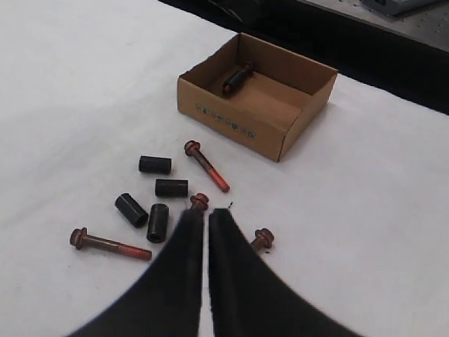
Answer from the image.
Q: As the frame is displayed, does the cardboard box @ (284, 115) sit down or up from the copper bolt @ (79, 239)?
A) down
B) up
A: B)
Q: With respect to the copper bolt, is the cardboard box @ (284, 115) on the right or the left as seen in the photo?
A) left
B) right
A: B)
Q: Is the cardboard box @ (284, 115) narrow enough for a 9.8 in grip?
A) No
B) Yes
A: B)
